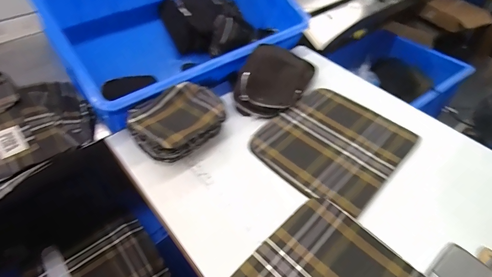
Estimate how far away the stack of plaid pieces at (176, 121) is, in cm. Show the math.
Endpoints: (137, 145), (221, 98)
Physical span ≈ 17.6 cm
Apparent span = √((221 - 137)² + (145 - 98)²) = 96 px
Focal length ≈ 300 px
Depth = focal length × physical span / apparent span = 300 × 17.6 / 96 = 55.0 cm
